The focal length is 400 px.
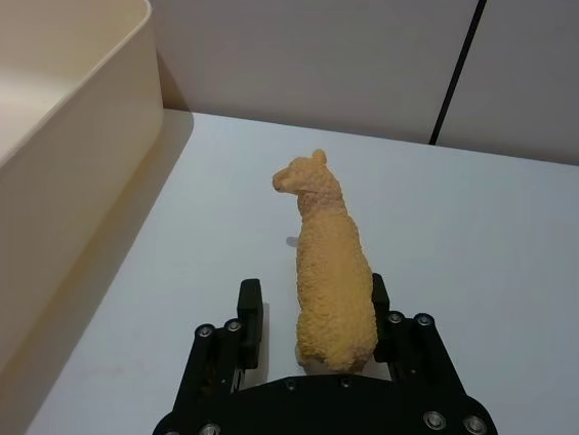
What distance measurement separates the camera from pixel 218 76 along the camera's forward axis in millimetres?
283

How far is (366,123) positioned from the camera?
0.952 ft

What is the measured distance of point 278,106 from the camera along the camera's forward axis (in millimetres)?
293

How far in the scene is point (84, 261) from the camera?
202 millimetres

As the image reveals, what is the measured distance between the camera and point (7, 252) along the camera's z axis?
0.14 meters

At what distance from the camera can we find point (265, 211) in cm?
22.8

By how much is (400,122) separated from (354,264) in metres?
0.17

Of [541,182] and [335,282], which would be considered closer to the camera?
[335,282]

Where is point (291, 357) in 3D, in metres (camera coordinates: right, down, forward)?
(0.001, 0.062, 0.180)

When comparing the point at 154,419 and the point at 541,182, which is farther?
the point at 541,182

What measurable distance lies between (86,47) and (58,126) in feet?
0.49

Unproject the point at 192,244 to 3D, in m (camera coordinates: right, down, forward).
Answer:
(-0.051, 0.014, 0.213)

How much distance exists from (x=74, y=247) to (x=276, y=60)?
170 mm

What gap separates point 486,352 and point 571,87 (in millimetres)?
183

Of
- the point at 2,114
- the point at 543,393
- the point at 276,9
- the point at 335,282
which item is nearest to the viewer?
the point at 335,282

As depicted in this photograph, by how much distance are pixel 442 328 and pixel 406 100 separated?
157 mm

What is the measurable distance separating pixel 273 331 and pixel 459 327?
3.57 inches

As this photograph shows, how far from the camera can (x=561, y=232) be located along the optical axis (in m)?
0.23

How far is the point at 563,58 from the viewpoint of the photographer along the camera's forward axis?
237mm

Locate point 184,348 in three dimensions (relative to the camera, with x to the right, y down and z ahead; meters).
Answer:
(-0.046, 0.057, 0.179)

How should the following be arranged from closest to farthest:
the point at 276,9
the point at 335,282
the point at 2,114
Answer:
the point at 335,282, the point at 276,9, the point at 2,114

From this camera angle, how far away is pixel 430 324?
0.15 meters
